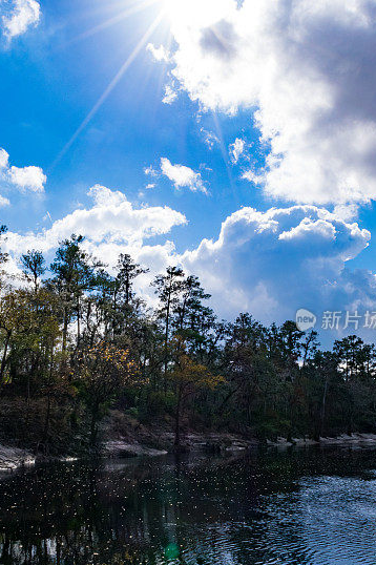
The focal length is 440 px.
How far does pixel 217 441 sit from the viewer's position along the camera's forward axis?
66672 mm

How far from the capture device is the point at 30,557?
1345 cm

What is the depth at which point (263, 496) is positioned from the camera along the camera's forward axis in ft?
84.4

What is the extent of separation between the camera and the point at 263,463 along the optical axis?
1766 inches

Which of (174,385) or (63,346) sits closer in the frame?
(63,346)

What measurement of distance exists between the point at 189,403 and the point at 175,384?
354 inches

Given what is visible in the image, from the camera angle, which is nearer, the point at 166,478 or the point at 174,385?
the point at 166,478

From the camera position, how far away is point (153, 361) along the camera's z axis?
64753mm

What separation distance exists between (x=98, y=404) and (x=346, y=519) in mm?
32940

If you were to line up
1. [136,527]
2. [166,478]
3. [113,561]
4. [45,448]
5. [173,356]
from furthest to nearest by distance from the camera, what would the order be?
[173,356] > [45,448] > [166,478] > [136,527] > [113,561]

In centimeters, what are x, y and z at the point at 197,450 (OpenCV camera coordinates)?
(138, 2375, 6047)

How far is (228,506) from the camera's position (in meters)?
22.3

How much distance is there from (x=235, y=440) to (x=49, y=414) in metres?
34.6

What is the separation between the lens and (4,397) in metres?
46.1

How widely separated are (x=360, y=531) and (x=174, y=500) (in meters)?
9.90

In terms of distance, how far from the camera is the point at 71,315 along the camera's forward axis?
56810 millimetres

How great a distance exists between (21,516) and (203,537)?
8.33 meters

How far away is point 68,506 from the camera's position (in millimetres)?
21162

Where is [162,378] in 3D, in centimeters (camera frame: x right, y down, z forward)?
(-404, 1524, 6794)

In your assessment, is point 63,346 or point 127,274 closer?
point 63,346

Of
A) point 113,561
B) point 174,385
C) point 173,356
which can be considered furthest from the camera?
point 174,385

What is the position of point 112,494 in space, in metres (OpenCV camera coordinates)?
(-4.42, 12.51, 24.98)

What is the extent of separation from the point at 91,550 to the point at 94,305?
47008 millimetres
